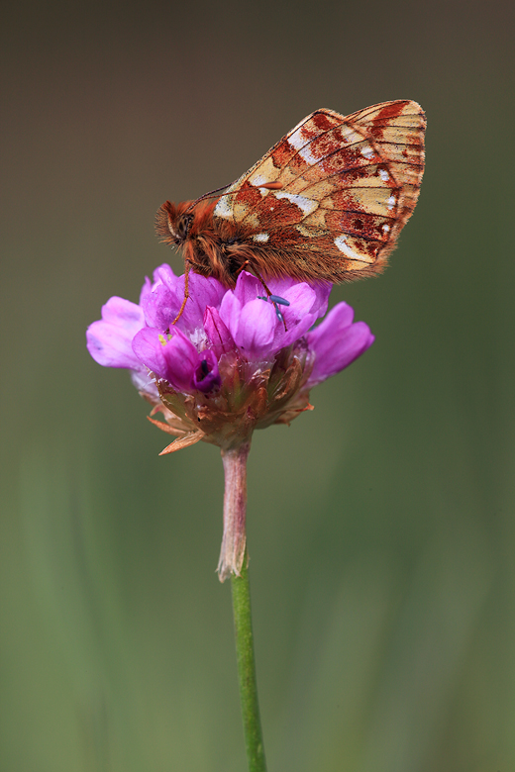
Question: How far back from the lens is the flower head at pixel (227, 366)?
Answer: 2.9 inches

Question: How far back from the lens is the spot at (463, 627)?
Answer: 3.2 inches

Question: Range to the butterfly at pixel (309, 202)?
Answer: 3.0 inches

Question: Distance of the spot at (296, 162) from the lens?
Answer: 3.0 inches

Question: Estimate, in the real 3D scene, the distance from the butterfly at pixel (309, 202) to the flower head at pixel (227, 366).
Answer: 0.6 inches

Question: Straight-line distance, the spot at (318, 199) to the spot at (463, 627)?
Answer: 1.5 inches

